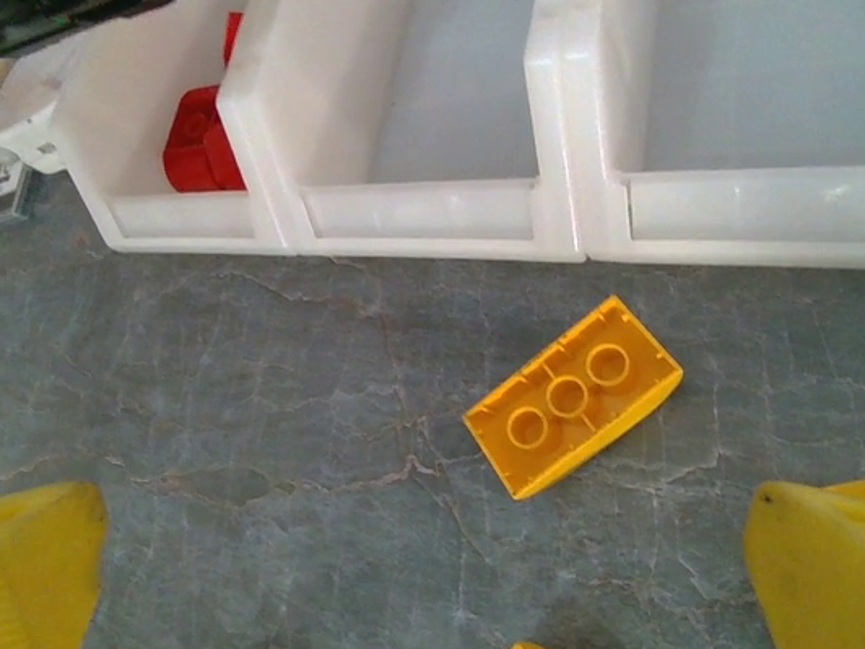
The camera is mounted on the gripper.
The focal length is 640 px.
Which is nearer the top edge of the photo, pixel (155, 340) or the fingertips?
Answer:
pixel (155, 340)
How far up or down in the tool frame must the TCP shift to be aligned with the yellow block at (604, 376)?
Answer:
down: 4.3 cm
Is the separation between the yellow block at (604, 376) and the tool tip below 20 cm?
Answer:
yes
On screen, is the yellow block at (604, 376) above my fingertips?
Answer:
yes
